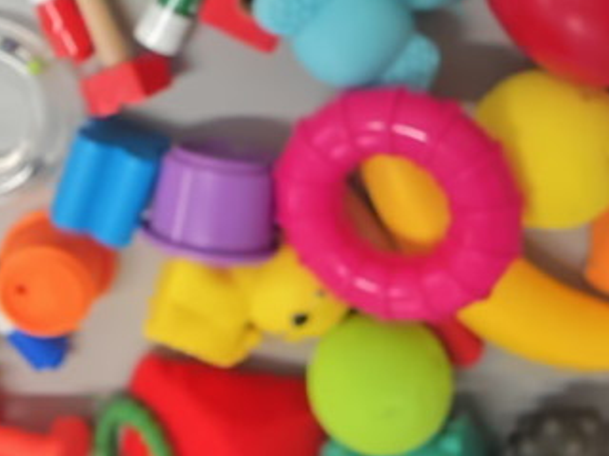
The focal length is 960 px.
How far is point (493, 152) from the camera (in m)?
0.34
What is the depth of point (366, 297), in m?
0.37
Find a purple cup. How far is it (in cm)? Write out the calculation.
Position in the image: (212, 208)
Opposite edges: (156, 189), (274, 219)
Apparent span = sqrt((274 - 156)**2 + (219 - 189)**2) = 122 px
True span ~ 4.8 cm
Depth = focal length * true span / apparent span = 960 * 4.8 / 122 = 37.8 cm
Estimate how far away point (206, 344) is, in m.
0.41
